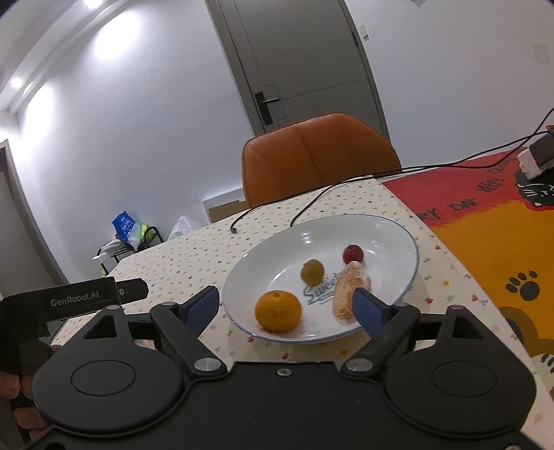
[request] will need to grip the yellow-green fruit at (x=312, y=271), how wide is it
Roughly is fine.
[reply] About 3 centimetres
[request] Work out how far the white plate at (x=381, y=242) is from the camera's viewpoint. Roughly is fine.
[reply] About 29 centimetres
[request] distance camera the peeled citrus segment at (x=346, y=287)
Roughly is fine.
[reply] About 24 centimetres
[request] From the camera, how far is the small red fruit at (x=353, y=254)? Roughly is fine.
[reply] About 29 centimetres
